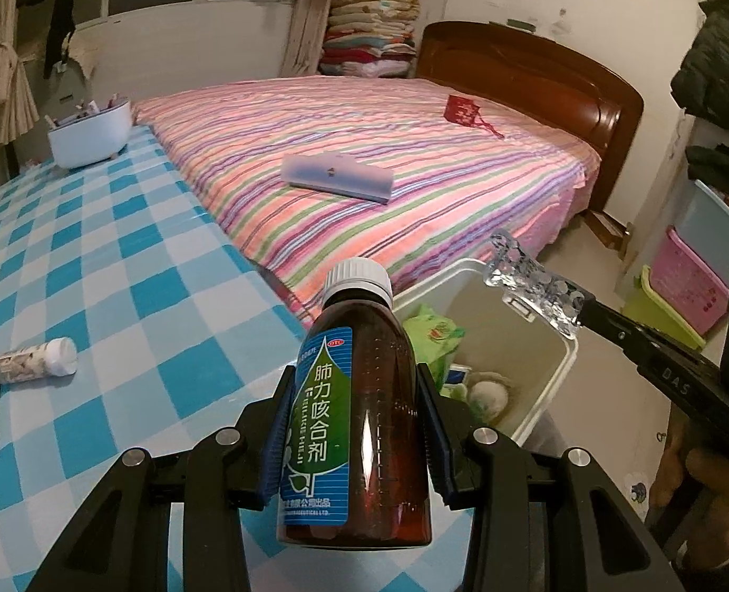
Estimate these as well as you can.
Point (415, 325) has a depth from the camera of 28.3 centimetres.
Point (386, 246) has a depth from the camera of 37.6 centimetres.
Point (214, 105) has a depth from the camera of 81.1 centimetres.
